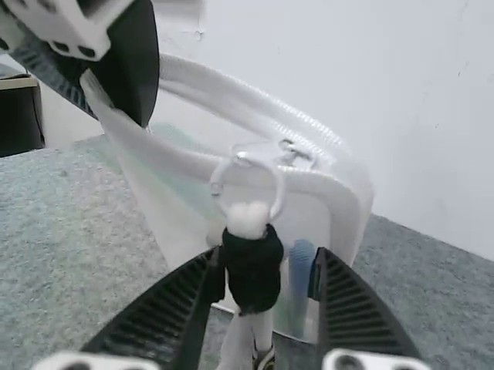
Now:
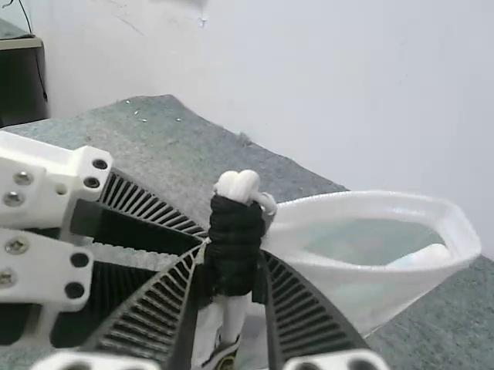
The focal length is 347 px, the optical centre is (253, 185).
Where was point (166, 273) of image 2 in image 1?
on the gripper
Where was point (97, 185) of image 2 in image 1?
moved
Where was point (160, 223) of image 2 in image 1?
moved
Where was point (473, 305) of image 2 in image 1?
out of view
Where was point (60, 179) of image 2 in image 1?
moved
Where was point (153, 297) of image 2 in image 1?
on the gripper
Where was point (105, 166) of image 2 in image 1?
moved
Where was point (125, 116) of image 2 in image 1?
[112, 145]
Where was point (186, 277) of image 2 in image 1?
on the gripper
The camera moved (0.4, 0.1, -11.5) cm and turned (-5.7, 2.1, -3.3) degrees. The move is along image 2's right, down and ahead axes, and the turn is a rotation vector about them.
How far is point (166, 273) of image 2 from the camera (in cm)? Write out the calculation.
In image 1: it moves with the camera, so can't triangulate
Depth ≈ 11.0 cm
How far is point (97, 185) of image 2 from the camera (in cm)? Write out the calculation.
In image 1: it moved, so can't triangulate
Depth ≈ 13.1 cm
